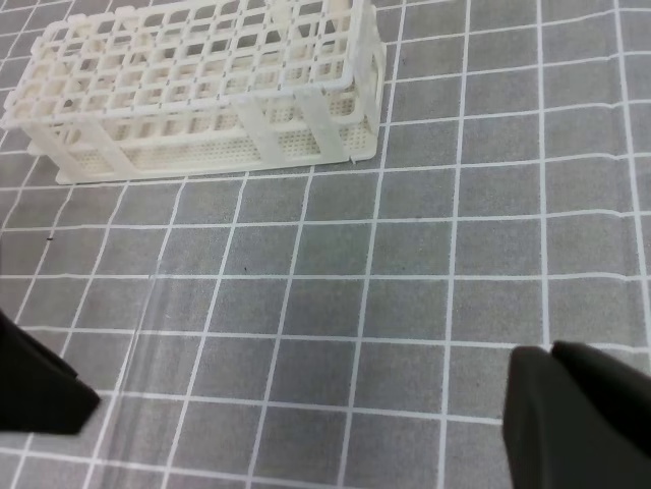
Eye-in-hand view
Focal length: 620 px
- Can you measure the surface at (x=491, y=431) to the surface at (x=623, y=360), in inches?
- Approximately 2.7in
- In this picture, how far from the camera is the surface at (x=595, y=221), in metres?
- Approximately 0.332m
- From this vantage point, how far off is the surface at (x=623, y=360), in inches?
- Approximately 11.5in
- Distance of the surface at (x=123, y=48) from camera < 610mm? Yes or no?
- Yes
